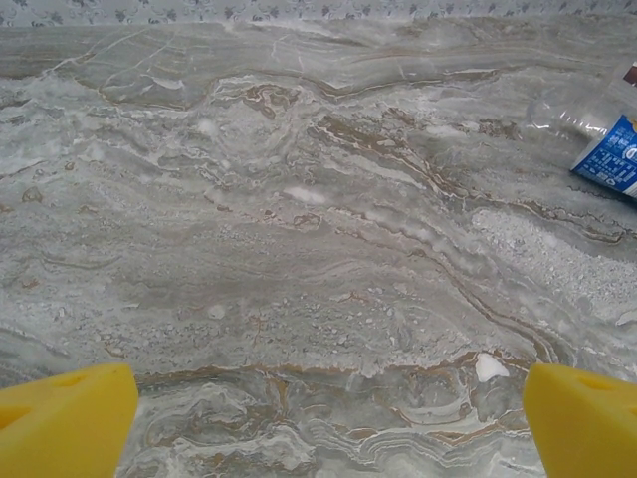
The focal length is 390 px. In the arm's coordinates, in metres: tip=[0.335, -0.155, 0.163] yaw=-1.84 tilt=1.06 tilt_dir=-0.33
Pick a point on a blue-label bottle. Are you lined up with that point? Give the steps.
Blue-label bottle: pixel (599, 142)
Going straight down, the gripper lands at: (297, 455)
Offset right in the image ≈ 0.228 m
Offset up in the image ≈ 0.216 m
Image right, in the arm's axes = (cos(yaw), sin(yaw)) = (cos(-1.84), sin(-1.84)) = (-0.266, -0.964)
Image up, in the arm's axes = (-sin(yaw), cos(yaw)) = (0.964, -0.266)
Move = offset right · image right + offset up · image up = 0.228 · (-0.266, -0.964) + 0.216 · (0.964, -0.266) = (0.148, -0.277) m
Target = tip + move = (0.335, -0.155) + (0.148, -0.277) = (0.483, -0.432) m
Length of the move = √(0.148² + (-0.277)²) = 0.314 m
Lined up (within 0.02 m)? 0.314 ≥ 0.02, so no
